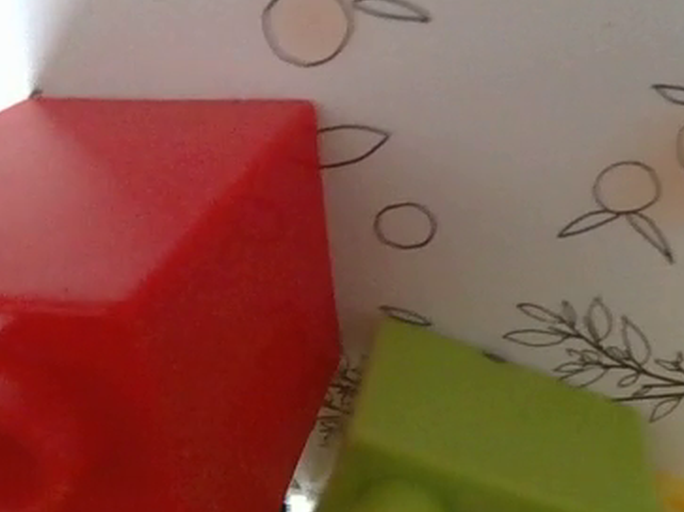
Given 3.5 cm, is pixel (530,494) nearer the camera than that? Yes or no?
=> no
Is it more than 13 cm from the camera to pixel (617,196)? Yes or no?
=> no
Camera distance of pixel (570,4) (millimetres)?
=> 63 mm
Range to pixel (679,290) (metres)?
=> 0.073 m
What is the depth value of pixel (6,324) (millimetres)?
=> 45 mm
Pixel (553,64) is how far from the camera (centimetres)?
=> 6.6 cm
